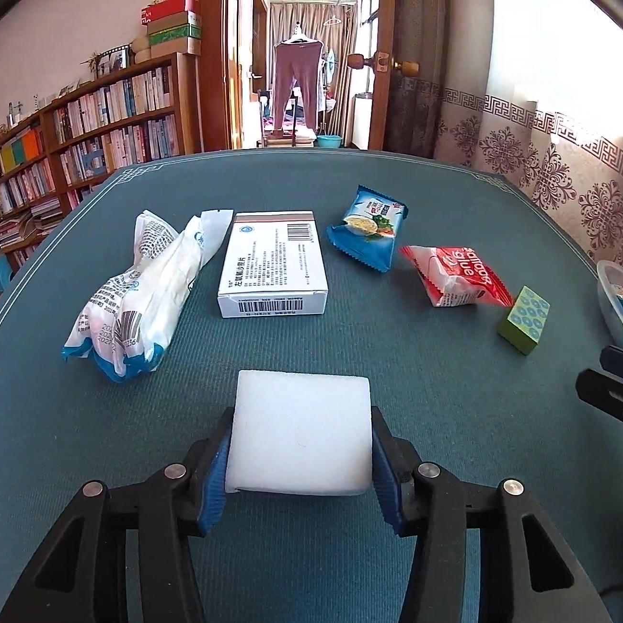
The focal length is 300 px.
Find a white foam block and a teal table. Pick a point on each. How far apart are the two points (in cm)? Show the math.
White foam block: at (300, 429), depth: about 9.9 cm
Teal table: at (422, 374), depth: about 15.5 cm
Gap across the image: about 6.8 cm
Depth gap = 15.5 - 9.9 = 5.6 cm
Distance = sqrt(gap across the image^2 + depth gap^2) = sqrt(6.8^2 + 5.6^2) = 8.8 cm
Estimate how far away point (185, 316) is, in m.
0.177
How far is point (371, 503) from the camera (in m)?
0.111
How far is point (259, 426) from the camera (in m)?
0.098
